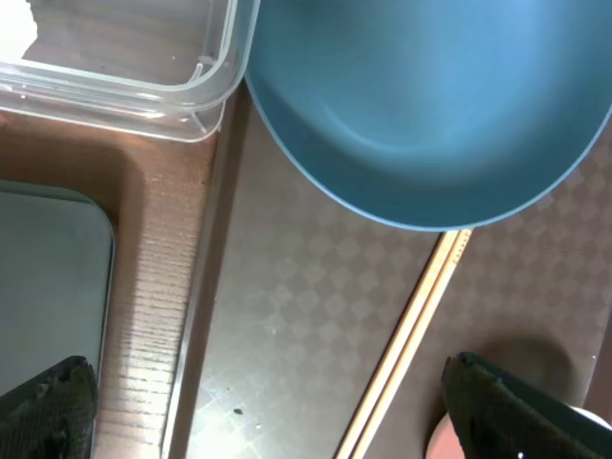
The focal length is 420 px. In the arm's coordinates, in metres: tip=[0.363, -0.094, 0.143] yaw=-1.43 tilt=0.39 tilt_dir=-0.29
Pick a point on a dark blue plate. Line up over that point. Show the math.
Dark blue plate: at (443, 102)
Spot straight below the gripper: (222, 260)
Gap right in the picture ≈ 0.132 m
Gap up in the picture ≈ 0.095 m
Picture right, in the arm's axes = (cos(yaw), sin(yaw)) = (cos(-1.43), sin(-1.43)) = (0.140, -0.990)
Picture up, in the arm's axes = (-sin(yaw), cos(yaw)) = (0.990, 0.140)
Move = gap right × picture right + gap up × picture up = 0.132 × (0.140, -0.990) + 0.095 × (0.990, 0.140) = (0.113, -0.117) m
New position = tip + move = (0.363, -0.094) + (0.113, -0.117) = (0.476, -0.211) m
Distance to move = √(0.113² + (-0.117)²) = 0.163 m
Lined up already (within 0.02 m)? 0.163 ≥ 0.02, so no
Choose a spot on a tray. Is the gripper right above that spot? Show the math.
Tray: at (290, 293)
Spot straight below the gripper: (222, 260)
Gap right in the picture ≈ 0.040 m
Gap up in the picture ≈ -0.021 m
Picture right, in the arm's axes = (cos(yaw), sin(yaw)) = (cos(-1.43), sin(-1.43)) = (0.140, -0.990)
Picture up, in the arm's axes = (-sin(yaw), cos(yaw)) = (0.990, 0.140)
Move = gap right × picture right + gap up × picture up = 0.040 × (0.140, -0.990) + (-0.021) × (0.990, 0.140) = (-0.015, -0.043) m
New position = tip + move = (0.363, -0.094) + (-0.015, -0.043) = (0.348, -0.137) m
Distance to move = √((-0.015)² + (-0.043)²) = 0.046 m
Lined up (within 0.02 m)? 0.046 ≥ 0.02, so no
